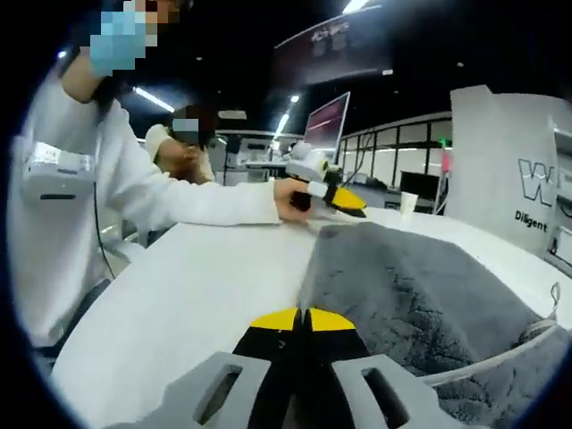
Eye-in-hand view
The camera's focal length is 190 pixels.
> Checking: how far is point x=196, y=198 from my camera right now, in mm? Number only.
352
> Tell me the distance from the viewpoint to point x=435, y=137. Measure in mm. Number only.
2755
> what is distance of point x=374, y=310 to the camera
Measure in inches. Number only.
5
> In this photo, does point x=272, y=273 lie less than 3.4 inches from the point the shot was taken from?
No.
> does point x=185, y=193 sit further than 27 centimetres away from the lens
Yes.
